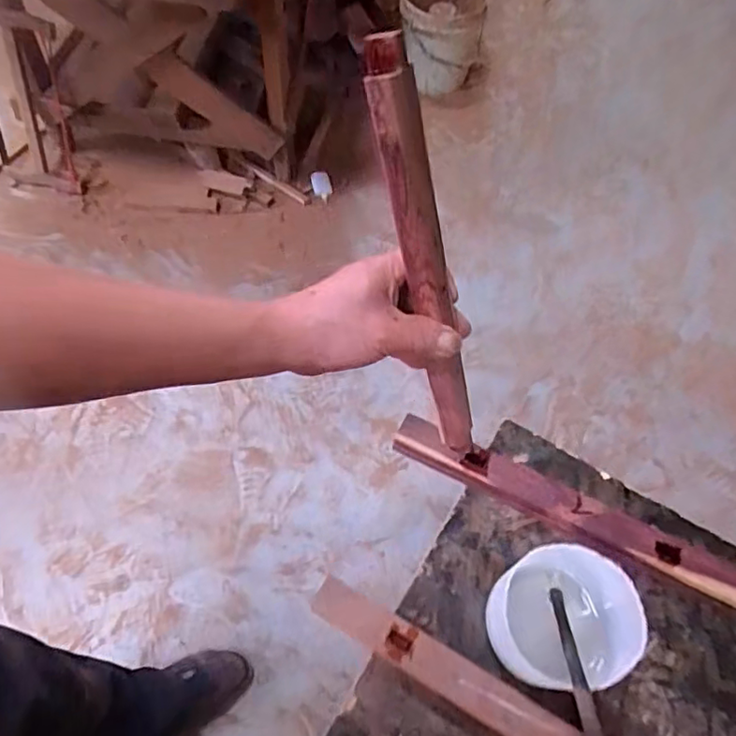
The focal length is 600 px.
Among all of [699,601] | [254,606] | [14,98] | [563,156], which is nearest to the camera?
[699,601]

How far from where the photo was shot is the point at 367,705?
474mm

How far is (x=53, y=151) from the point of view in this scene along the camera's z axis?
1.64 metres

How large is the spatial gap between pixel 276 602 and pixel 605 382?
2.967 feet

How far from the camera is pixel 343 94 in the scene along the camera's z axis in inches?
69.67

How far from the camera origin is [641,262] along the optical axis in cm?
162.4

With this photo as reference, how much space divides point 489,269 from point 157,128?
0.96 metres

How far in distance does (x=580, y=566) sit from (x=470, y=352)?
3.369 ft

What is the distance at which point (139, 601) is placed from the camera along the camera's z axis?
1.17 metres

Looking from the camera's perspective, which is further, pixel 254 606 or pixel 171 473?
pixel 171 473

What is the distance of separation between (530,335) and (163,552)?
990mm

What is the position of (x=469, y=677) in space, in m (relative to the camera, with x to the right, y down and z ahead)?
(0.078, 0.239, 0.461)

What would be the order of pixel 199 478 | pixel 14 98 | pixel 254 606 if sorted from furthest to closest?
pixel 14 98 > pixel 199 478 > pixel 254 606

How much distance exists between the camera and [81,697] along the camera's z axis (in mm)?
653

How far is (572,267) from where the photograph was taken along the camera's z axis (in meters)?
1.61

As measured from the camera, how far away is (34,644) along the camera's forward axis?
2.051ft

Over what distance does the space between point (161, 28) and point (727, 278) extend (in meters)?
1.54

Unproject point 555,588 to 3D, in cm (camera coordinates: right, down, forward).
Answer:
(15.8, 18.6, 50.4)

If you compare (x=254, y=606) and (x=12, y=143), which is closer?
(x=254, y=606)

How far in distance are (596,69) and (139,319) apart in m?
2.08

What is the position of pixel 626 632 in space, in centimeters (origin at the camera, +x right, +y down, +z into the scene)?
(18.4, 18.8, 42.4)

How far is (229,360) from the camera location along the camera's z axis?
0.37 m
